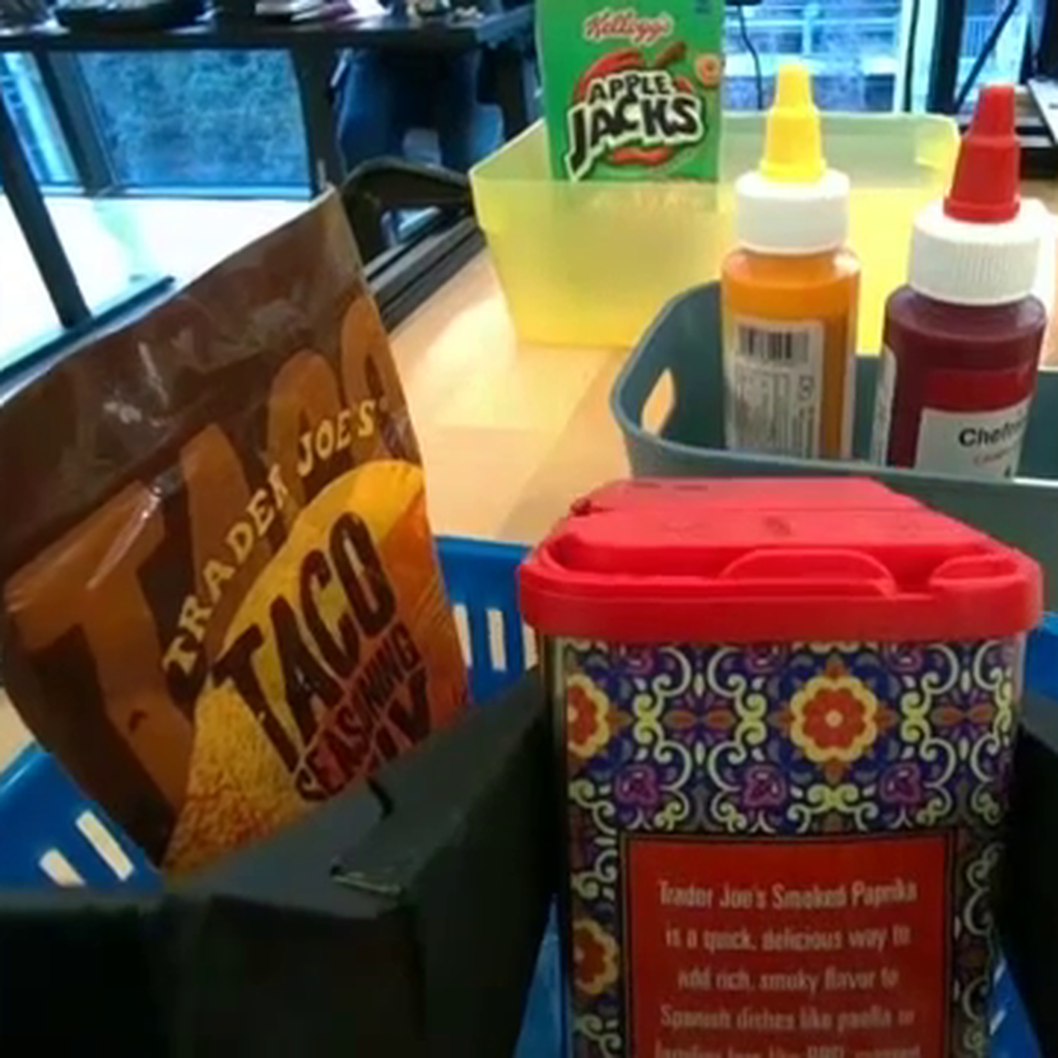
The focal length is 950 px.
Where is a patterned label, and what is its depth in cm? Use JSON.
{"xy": [783, 765], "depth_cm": 8.1}
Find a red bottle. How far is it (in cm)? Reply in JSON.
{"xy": [965, 321], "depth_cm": 19.8}
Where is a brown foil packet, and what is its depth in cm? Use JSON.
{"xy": [174, 509], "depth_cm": 9.7}
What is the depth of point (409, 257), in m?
0.436
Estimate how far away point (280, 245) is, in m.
0.116
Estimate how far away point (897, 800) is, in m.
0.082
